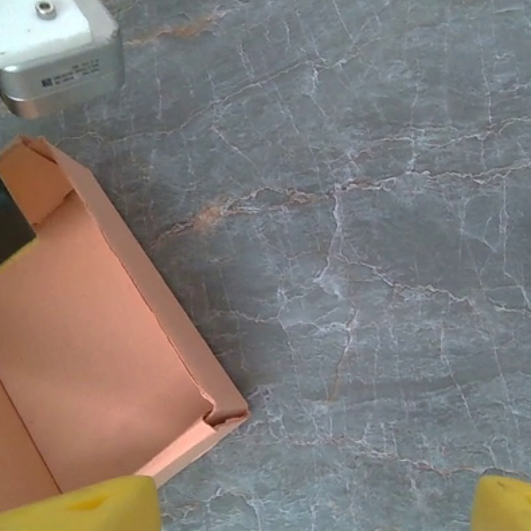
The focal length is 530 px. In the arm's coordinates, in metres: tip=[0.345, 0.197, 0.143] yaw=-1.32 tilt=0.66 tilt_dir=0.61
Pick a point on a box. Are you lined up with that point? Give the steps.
Box: at (61, 374)
Going straight down, the gripper lands at: (395, 434)
Offset right in the image ≈ -0.160 m
Offset up in the image ≈ 0.024 m
Image right, in the arm's axes = (cos(yaw), sin(yaw)) = (cos(-1.32), sin(-1.32)) = (0.248, -0.969)
Image up, in the arm's axes = (-sin(yaw), cos(yaw)) = (0.969, 0.248)
Move = offset right * image right + offset up * image up = -0.160 * (0.248, -0.969) + 0.024 * (0.969, 0.248) = (-0.016, 0.161) m
New position = tip + move = (0.345, 0.197) + (-0.016, 0.161) = (0.329, 0.358) m
Distance to move = sqrt((-0.016)^2 + 0.161^2) = 0.162 m
Lined up (within 0.02 m)? 0.162 >= 0.02, so no
